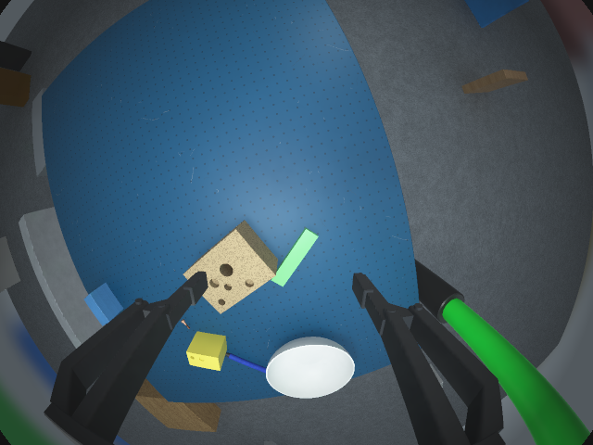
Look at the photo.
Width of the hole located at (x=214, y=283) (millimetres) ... 17 millimeters
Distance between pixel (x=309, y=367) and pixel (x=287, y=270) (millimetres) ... 278 millimeters
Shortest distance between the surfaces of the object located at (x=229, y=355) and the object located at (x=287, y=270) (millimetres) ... 232 millimeters
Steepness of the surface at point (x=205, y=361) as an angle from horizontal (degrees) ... 2 deg
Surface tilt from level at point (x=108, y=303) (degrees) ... 90 deg
